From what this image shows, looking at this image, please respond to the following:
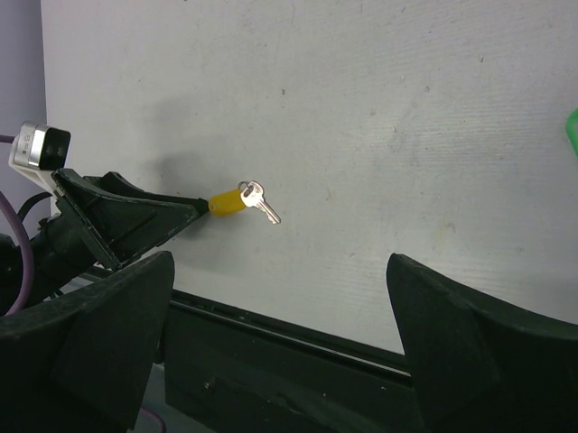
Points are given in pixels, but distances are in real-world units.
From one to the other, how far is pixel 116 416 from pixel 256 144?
0.288 meters

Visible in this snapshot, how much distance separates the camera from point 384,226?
0.934 ft

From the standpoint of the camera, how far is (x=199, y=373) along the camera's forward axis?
1.411ft

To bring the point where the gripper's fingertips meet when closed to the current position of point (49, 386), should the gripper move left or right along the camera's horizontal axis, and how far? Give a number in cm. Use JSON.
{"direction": "left", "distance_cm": 4.4}

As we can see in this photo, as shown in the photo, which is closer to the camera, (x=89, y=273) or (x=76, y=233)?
(x=76, y=233)

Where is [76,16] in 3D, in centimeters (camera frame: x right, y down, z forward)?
(-33.5, -31.6, 55.8)

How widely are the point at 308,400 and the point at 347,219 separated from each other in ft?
0.586

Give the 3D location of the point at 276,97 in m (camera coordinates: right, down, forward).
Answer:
(-0.010, -0.112, 0.338)

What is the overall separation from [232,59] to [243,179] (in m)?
0.127

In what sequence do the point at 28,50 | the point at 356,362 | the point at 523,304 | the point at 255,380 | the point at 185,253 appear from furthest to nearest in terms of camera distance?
the point at 28,50, the point at 185,253, the point at 255,380, the point at 356,362, the point at 523,304

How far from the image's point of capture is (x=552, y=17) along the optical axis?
0.214m

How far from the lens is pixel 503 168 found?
0.234m

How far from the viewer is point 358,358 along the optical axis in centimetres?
30.7

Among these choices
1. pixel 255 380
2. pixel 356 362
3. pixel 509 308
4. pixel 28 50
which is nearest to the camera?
pixel 509 308

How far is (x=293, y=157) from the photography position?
1.089 ft

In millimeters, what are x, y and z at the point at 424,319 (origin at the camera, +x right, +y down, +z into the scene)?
(43, 32, 110)

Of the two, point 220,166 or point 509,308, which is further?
point 220,166

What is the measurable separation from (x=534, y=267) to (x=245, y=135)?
0.887 ft

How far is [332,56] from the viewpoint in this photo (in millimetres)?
302

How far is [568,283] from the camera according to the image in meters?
0.218

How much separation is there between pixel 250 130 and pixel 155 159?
16.4 centimetres

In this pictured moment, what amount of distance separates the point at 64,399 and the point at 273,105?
1.002ft

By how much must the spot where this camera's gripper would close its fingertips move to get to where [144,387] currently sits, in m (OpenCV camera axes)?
(-0.045, 0.039, -0.032)

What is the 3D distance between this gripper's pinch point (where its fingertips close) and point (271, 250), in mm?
205

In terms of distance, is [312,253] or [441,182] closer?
[441,182]

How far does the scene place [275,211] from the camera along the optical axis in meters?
0.348

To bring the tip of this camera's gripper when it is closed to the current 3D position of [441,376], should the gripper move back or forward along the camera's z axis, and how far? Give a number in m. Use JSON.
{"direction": "back", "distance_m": 0.051}
